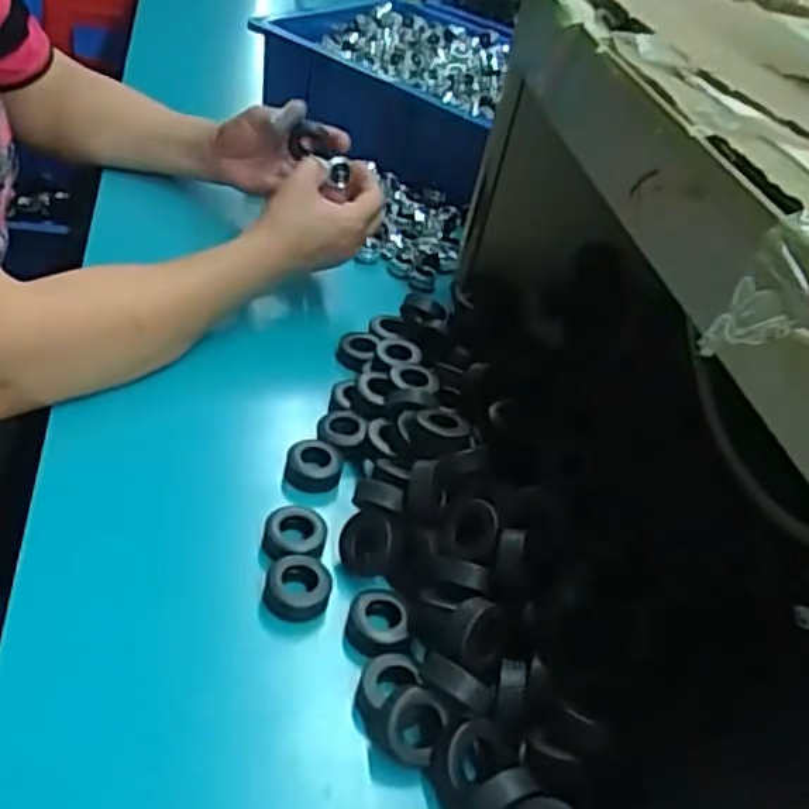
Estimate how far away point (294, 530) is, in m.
0.48
